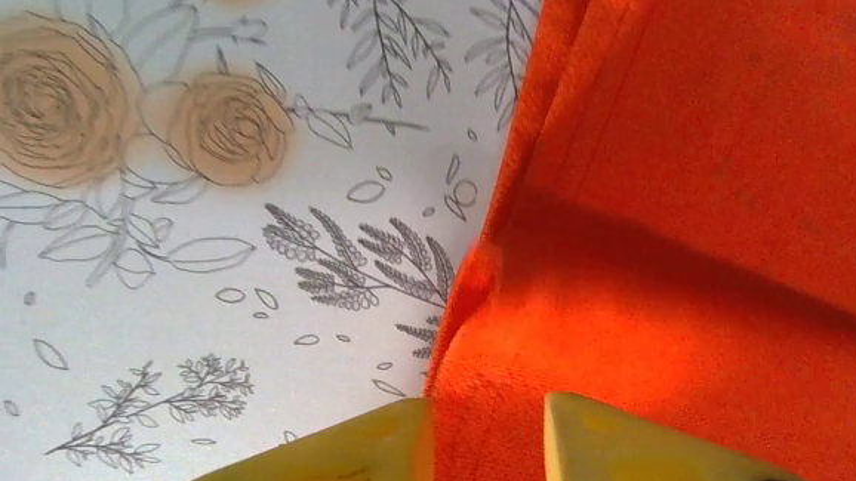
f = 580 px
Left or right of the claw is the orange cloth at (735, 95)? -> right
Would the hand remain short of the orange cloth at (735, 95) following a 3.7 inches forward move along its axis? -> no
